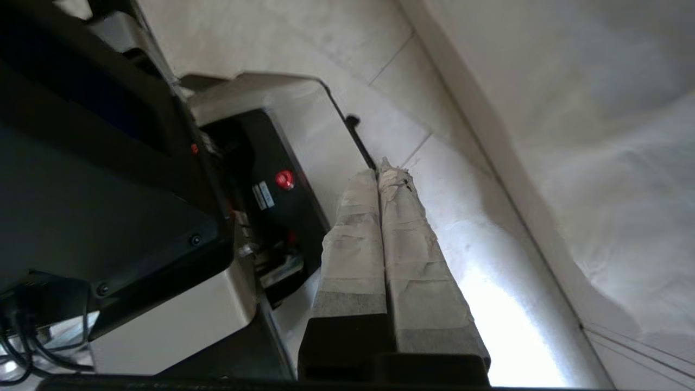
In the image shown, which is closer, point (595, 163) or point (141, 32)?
point (595, 163)

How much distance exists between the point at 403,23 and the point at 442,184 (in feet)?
1.24

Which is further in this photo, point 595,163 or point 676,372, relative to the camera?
point 676,372

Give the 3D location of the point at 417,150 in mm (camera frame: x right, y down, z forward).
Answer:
(142, -98, 736)

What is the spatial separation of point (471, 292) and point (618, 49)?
519mm

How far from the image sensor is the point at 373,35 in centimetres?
80.4

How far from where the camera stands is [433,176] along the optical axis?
720 mm

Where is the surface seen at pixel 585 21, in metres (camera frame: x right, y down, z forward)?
(0.170, -0.126, 0.249)

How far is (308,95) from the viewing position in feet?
1.82

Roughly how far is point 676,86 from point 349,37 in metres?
0.71

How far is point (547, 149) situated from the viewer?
30.9 cm

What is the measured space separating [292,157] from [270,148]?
0.144 ft

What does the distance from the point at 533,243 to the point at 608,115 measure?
45.7cm

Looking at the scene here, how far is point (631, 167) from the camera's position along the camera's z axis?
24.8 cm

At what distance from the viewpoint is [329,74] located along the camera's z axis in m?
0.83

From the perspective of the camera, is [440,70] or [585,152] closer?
[585,152]

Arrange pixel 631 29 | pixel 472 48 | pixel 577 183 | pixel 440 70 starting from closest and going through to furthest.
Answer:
1. pixel 631 29
2. pixel 577 183
3. pixel 472 48
4. pixel 440 70

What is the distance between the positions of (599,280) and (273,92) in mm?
500

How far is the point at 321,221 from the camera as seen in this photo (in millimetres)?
523

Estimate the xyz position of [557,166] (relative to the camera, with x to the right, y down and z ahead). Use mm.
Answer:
(184, -26, 307)

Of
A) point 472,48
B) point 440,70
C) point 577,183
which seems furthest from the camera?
point 440,70

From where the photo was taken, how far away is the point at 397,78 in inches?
30.41

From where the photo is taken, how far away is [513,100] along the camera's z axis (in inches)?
13.14
